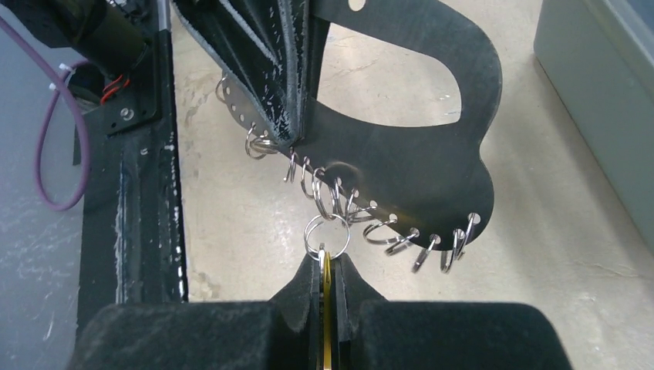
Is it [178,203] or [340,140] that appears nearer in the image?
[340,140]

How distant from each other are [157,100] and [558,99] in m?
0.38

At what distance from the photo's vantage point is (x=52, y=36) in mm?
313

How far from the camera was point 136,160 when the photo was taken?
0.35 meters

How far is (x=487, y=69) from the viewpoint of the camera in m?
0.10

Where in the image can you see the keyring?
(392, 220)

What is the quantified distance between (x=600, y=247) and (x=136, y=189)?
1.303 feet

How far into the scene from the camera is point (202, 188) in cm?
32.2

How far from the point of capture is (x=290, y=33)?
12.6cm

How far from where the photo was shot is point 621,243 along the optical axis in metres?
0.22

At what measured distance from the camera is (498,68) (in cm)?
10.1

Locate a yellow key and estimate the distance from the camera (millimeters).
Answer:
(327, 293), 91 millimeters

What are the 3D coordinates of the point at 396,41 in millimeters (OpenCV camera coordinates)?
(22, -52, 117)

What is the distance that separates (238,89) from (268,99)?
0.078 ft

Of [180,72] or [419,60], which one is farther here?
[180,72]

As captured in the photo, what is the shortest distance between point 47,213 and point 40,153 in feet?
0.28

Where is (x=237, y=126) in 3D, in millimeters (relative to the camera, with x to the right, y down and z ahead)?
(-96, -63, 333)

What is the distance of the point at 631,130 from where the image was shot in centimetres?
18.2

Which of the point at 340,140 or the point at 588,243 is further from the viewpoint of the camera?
the point at 588,243
